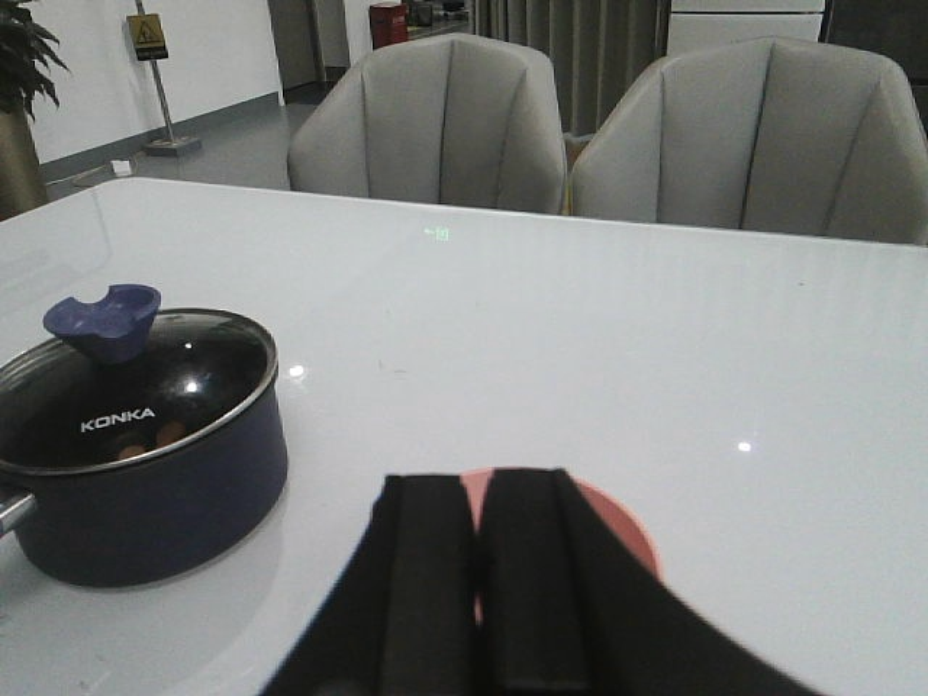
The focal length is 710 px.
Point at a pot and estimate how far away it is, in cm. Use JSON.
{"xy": [142, 453], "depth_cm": 36.1}
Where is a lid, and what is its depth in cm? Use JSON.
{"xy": [79, 412], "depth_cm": 38.6}
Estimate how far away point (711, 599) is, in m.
0.38
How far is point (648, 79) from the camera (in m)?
1.09
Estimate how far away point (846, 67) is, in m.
0.99
